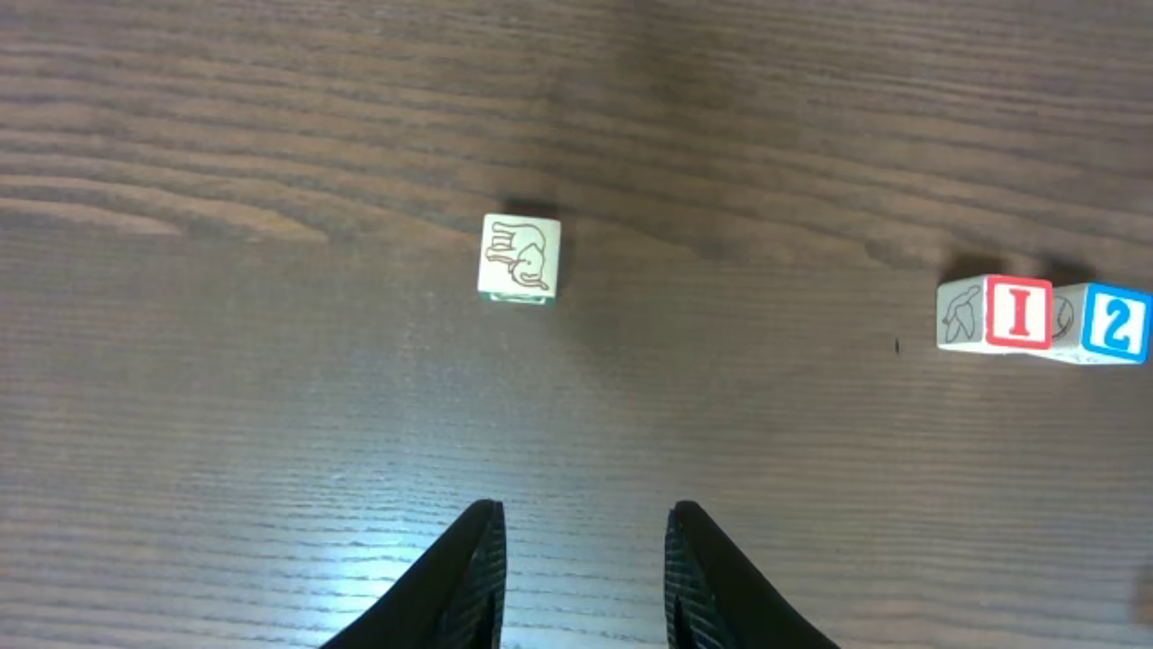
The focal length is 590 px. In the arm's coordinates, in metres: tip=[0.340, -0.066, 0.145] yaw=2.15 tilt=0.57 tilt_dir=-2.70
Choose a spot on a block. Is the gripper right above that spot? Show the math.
Block: pixel (523, 240)
Where the gripper would land: (543, 444)
Error right in the image ~ -0.011 m
Error up in the image ~ 0.080 m
Image right, in the arm's axes = (cos(yaw), sin(yaw)) = (cos(2.15), sin(2.15)) = (-0.547, 0.837)
Image up, in the arm's axes = (-sin(yaw), cos(yaw)) = (-0.837, -0.547)
Move = error right * image right + error up * image up = -0.011 * (-0.547, 0.837) + 0.080 * (-0.837, -0.547) = (-0.061, -0.053) m
New position = tip + move = (0.340, -0.066) + (-0.061, -0.053) = (0.279, -0.119) m
Length of the move = sqrt((-0.061)**2 + (-0.053)**2) = 0.081 m
Lined up (within 0.02 m)? 0.081 >= 0.02, so no
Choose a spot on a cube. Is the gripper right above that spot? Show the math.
Cube: pixel (1103, 312)
Where the gripper would land: (543, 444)
Error right in the image ~ 0.229 m
Error up in the image ~ 0.057 m
Image right, in the arm's axes = (cos(yaw), sin(yaw)) = (cos(2.15), sin(2.15)) = (-0.547, 0.837)
Image up, in the arm's axes = (-sin(yaw), cos(yaw)) = (-0.837, -0.547)
Move = error right * image right + error up * image up = 0.229 * (-0.547, 0.837) + 0.057 * (-0.837, -0.547) = (-0.173, 0.160) m
New position = tip + move = (0.340, -0.066) + (-0.173, 0.160) = (0.167, 0.094) m
Length of the move = sqrt((-0.173)**2 + 0.160**2) = 0.236 m
Lined up (within 0.02 m)? 0.236 >= 0.02, so no
